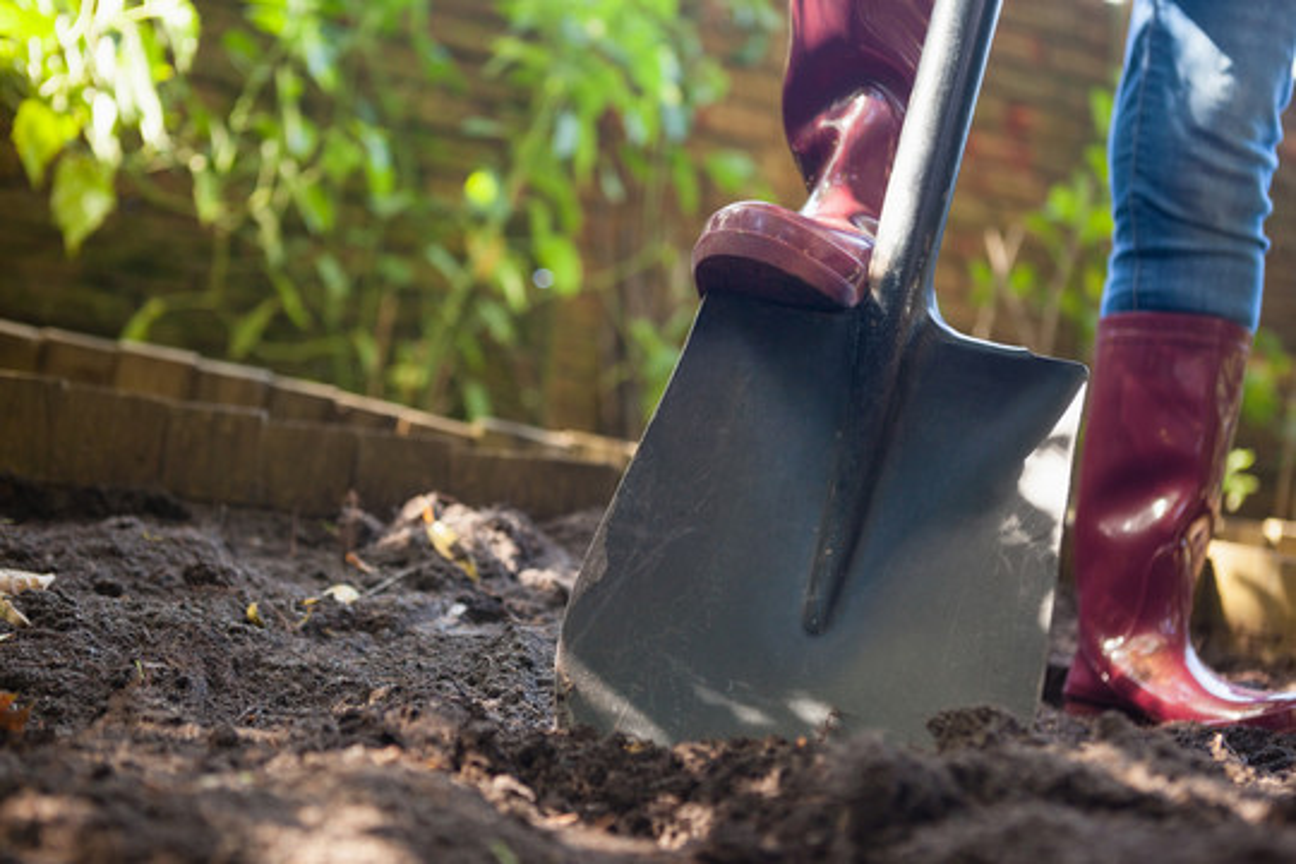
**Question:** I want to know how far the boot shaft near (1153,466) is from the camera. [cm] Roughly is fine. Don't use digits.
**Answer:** one hundred thirty centimetres

